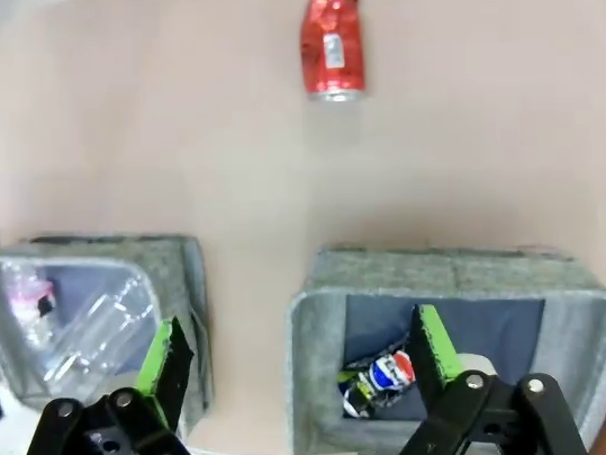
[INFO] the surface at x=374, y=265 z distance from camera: 33.7 centimeters
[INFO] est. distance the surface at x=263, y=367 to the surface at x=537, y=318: 30.0 centimeters
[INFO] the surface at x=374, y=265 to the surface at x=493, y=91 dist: 20.2 centimeters
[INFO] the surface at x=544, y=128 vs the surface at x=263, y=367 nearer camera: the surface at x=544, y=128
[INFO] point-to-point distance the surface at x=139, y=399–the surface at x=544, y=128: 40.1 centimeters
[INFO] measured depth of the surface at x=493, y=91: 35.1 centimeters
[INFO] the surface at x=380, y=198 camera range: 38.7 centimeters
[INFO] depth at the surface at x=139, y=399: 9.6 centimeters
